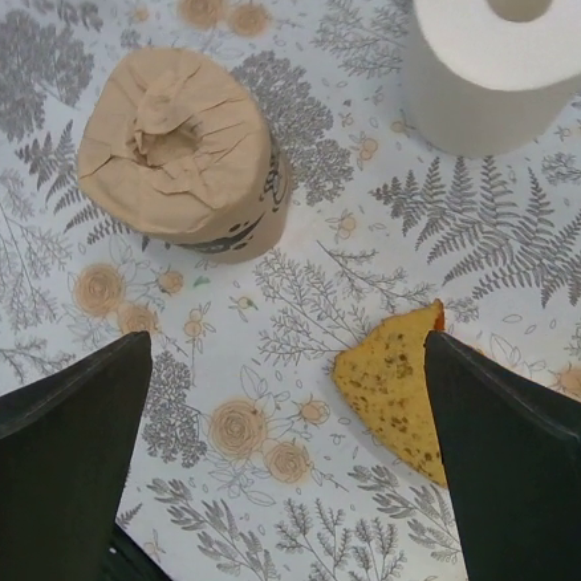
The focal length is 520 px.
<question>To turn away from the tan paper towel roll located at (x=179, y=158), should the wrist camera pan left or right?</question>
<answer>right</answer>
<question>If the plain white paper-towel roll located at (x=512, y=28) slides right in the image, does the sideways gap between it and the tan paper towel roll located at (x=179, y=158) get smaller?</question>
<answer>no</answer>
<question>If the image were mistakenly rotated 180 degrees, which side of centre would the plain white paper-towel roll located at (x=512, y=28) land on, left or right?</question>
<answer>left</answer>
